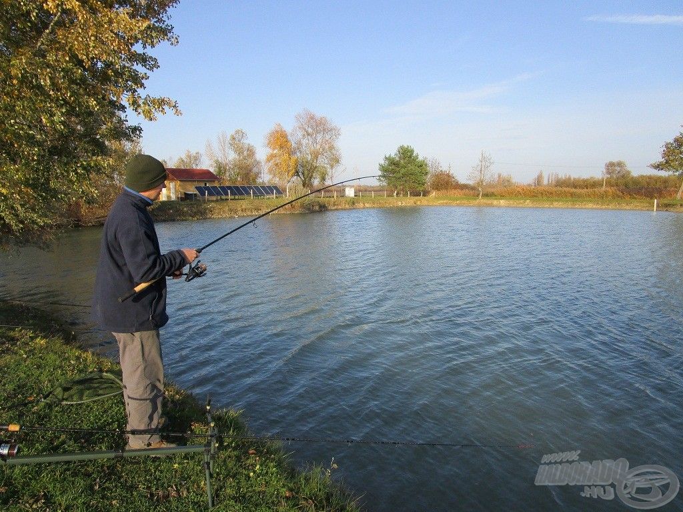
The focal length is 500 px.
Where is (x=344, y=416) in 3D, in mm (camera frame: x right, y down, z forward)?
(43, 2315, 7168)

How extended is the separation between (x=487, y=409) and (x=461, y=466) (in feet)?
5.06

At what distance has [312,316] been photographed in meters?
12.7

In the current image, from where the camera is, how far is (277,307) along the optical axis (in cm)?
1364

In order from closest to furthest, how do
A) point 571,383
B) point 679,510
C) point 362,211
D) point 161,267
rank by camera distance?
point 161,267
point 679,510
point 571,383
point 362,211

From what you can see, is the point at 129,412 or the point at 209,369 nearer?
the point at 129,412

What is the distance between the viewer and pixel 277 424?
6.91 m

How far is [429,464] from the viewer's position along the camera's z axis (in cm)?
608

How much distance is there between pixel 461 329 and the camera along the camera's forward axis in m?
11.3

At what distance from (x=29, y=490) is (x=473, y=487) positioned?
439cm

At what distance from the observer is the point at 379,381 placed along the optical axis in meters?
8.38

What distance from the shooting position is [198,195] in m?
62.8

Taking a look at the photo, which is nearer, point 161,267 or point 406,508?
point 161,267

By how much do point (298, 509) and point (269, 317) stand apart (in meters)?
8.44

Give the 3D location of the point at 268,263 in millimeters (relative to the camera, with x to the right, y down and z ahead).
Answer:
(-3097, 325, 21062)

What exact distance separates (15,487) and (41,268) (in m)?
18.7

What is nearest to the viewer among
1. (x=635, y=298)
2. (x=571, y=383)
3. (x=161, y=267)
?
(x=161, y=267)

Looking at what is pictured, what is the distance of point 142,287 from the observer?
4.09m

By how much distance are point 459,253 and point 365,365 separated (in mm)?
15174

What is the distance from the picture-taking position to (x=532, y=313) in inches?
495

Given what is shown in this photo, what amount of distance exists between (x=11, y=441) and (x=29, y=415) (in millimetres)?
1153

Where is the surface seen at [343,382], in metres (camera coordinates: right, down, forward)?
(0.03, 2.12, 8.35)

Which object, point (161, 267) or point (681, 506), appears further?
point (681, 506)
